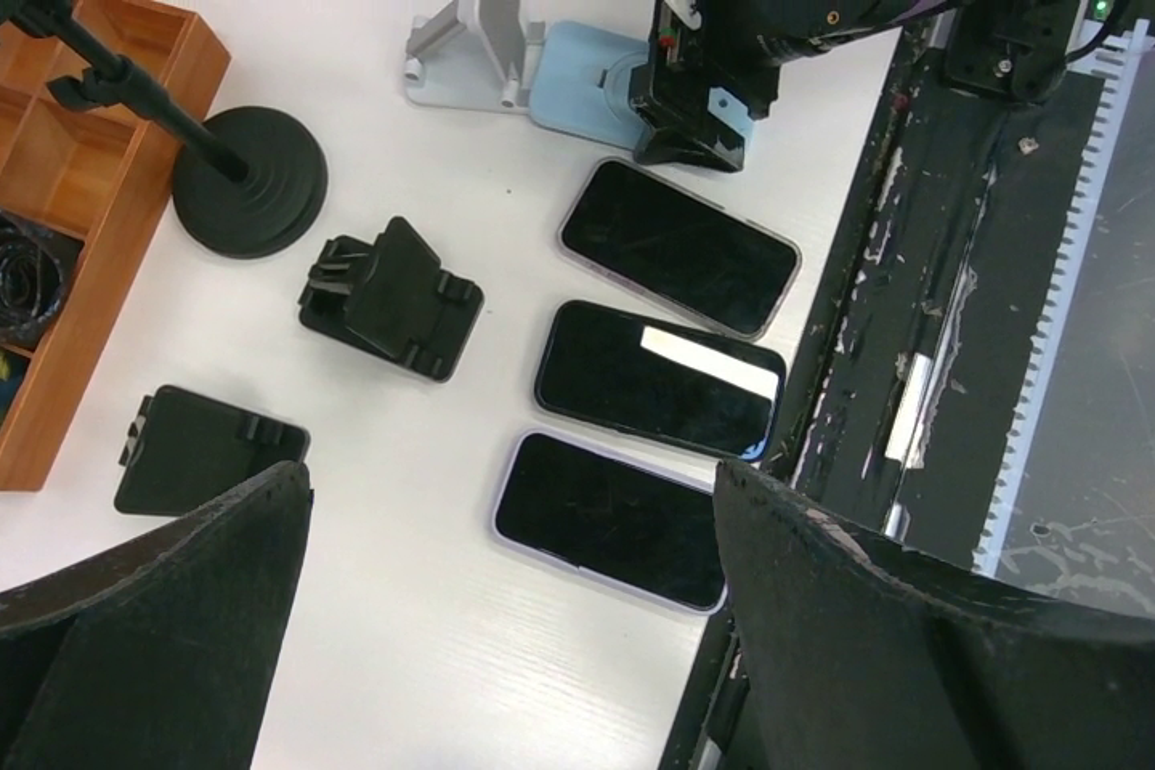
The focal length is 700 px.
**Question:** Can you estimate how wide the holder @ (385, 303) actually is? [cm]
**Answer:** 7.3 centimeters

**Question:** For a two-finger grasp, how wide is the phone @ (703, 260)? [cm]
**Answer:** 6.9 centimeters

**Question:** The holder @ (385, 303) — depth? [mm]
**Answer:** 395 millimeters

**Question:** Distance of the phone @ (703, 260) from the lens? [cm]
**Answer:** 45.1 centimeters

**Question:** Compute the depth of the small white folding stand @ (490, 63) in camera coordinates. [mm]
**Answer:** 435 millimeters

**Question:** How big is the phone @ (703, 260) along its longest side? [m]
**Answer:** 0.148 meters

